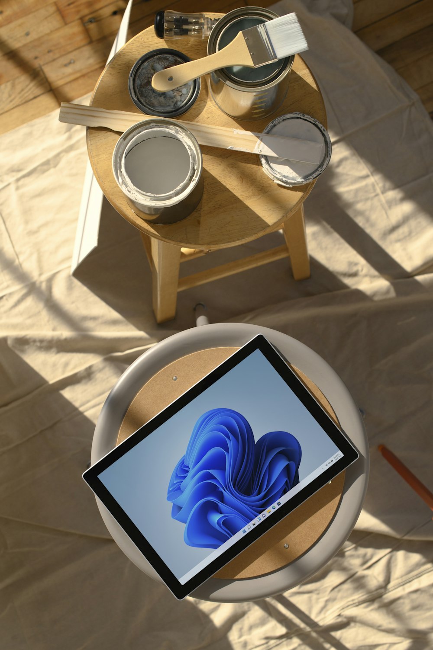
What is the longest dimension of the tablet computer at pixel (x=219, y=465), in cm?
27.5 cm, roughly.

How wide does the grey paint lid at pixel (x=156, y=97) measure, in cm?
About 8.5 cm, judging by the image.

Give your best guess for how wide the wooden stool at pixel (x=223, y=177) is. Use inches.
Approximately 12.1 in.

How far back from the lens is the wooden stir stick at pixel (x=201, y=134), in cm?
It's 81.7 cm away.

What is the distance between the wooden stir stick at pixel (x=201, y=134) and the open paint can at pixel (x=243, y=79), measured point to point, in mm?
Around 80 mm.

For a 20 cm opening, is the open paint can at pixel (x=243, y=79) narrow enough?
Yes

